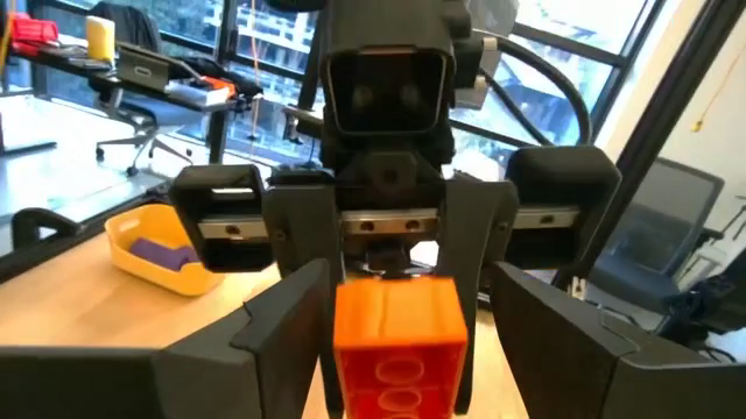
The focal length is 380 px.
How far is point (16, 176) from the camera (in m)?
2.333
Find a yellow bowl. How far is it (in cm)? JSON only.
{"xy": [152, 222], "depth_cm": 54.6}
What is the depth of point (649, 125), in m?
0.534
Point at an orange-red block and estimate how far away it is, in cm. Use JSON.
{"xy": [400, 327], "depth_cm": 8.8}
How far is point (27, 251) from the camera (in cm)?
45.7
